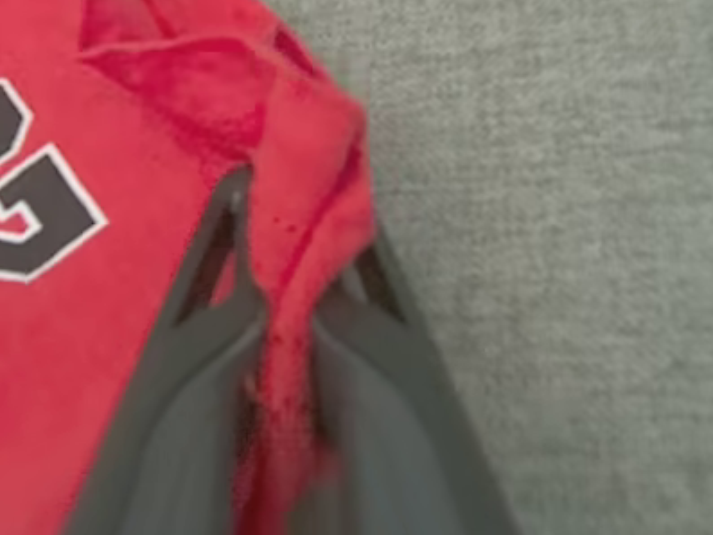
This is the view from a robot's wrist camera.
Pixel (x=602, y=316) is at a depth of 11.2 cm.
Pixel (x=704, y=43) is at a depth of 12.0 cm.
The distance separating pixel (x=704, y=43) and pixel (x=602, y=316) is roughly 4.0 cm.
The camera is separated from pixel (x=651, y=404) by 10.8 cm.
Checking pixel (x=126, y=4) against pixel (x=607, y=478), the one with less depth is pixel (x=607, y=478).
